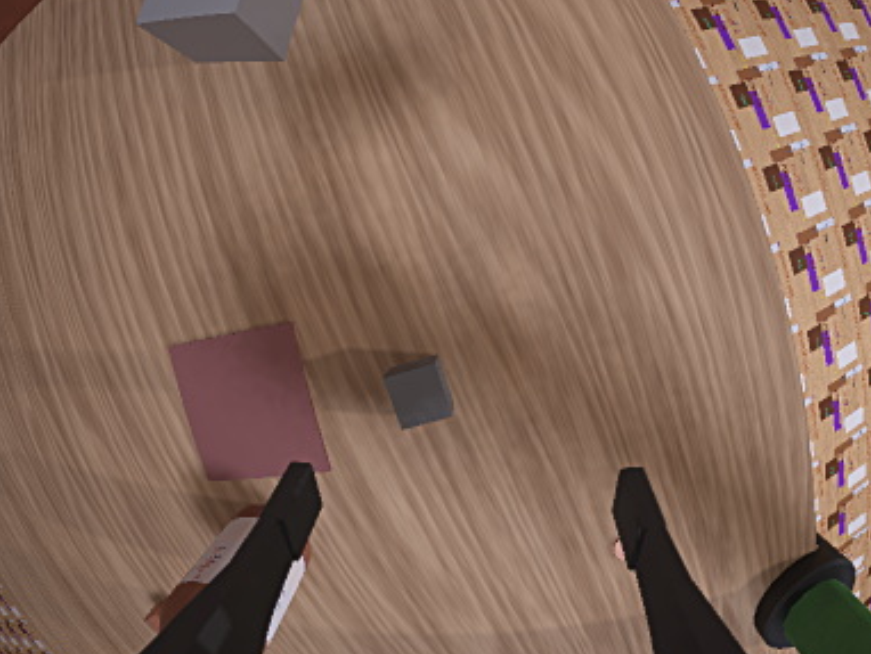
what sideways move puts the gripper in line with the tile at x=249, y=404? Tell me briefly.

For the tile at x=249, y=404: 4.7 inches to the left.

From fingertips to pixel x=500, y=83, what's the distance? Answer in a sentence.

I'd put it at 7.2 inches.

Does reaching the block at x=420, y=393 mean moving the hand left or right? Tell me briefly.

Left for the block at x=420, y=393.

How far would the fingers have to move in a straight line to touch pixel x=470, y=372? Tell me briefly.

About 3.6 inches.

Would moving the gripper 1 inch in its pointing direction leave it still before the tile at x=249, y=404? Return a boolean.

True

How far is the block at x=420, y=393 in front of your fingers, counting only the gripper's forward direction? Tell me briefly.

2.8 inches more.

